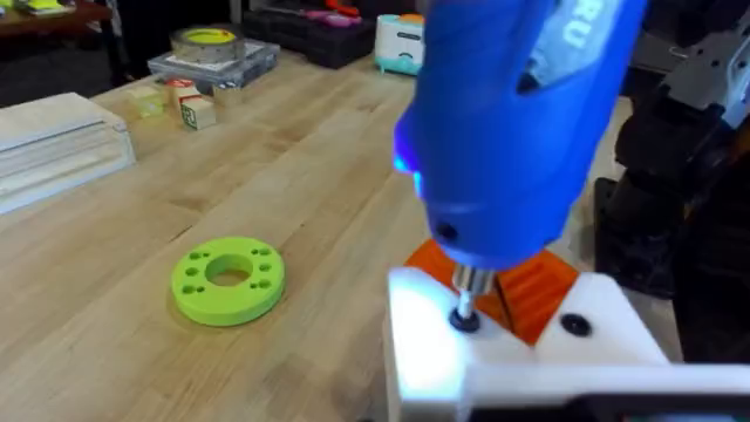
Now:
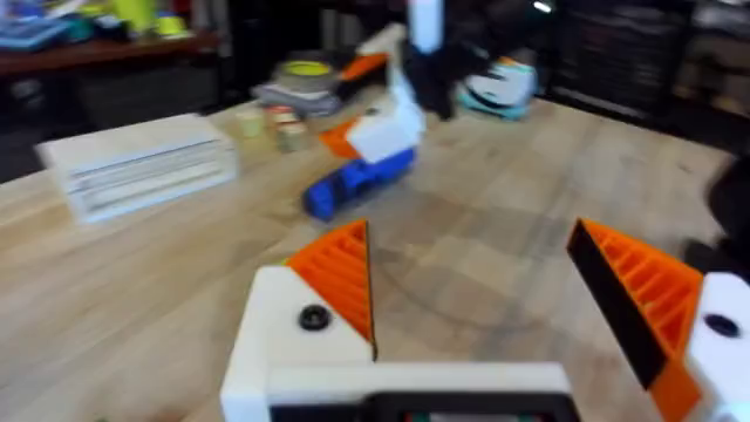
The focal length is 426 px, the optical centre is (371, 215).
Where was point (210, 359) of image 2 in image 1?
[118, 369]
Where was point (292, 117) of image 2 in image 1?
[195, 91]
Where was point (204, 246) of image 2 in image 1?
[101, 243]
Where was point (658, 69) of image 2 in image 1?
hidden
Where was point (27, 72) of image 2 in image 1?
out of view
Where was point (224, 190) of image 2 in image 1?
[120, 178]
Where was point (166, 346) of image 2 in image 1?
[62, 363]
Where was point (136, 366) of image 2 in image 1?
[24, 392]
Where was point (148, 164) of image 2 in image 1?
[18, 155]
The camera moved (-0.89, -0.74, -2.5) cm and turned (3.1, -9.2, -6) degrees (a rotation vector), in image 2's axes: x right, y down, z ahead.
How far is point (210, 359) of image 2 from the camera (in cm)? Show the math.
Match in image 1: (118, 369)
Lens distortion: small
Corrected for the turn = (118, 369) rotated by (-3.1, 9.2, 6) degrees = (185, 360)
Disparity in x = 185 - 210 = -25 px
Pixels from centre = 185 - 371 = -186 px
Depth = (focal length · move right - pixels from centre · move ahead) / disparity = (426 · (-0.89) - (-186) · (-2.5)) / (-25) = (-379.14 - 465) / (-25) = -844.14 / (-25) = 33.8 cm
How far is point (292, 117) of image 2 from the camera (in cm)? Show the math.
Match in image 1: (195, 91)
Lens distortion: small
Corrected for the turn = (195, 91) rotated by (-3.1, 9.2, 6) degrees = (284, 108)
Disparity in y = 108 - 117 = -9 px, too small to triangulate
Depth ≈ 66.7 cm
